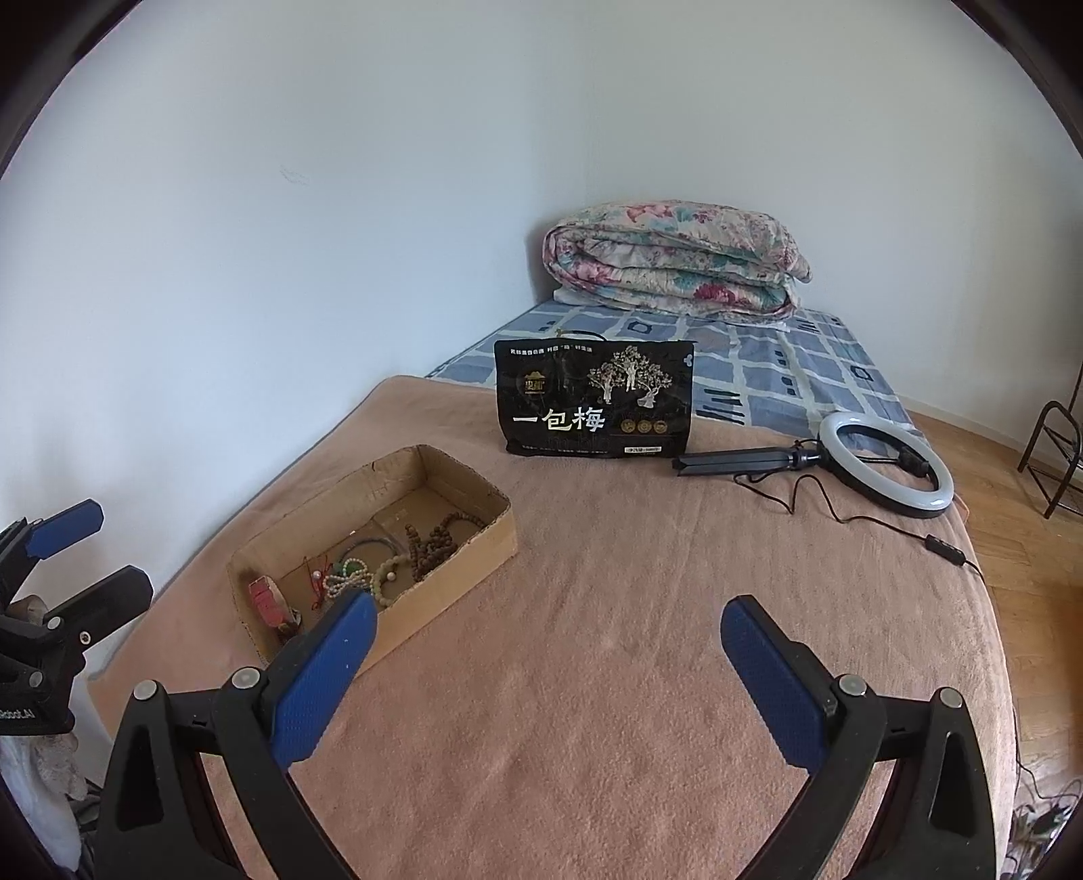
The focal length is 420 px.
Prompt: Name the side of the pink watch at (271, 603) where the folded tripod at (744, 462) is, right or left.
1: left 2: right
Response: 2

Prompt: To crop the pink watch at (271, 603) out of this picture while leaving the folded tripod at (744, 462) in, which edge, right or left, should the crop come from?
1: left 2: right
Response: 1

